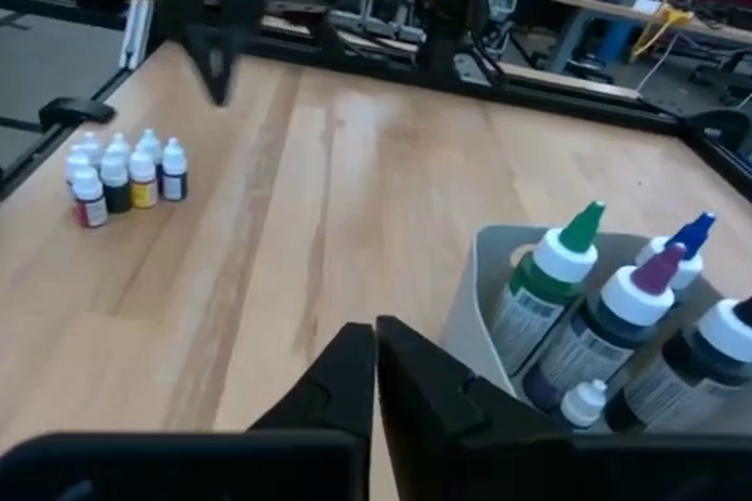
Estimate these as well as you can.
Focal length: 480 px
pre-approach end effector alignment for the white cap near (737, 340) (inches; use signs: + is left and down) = (-7, +2)
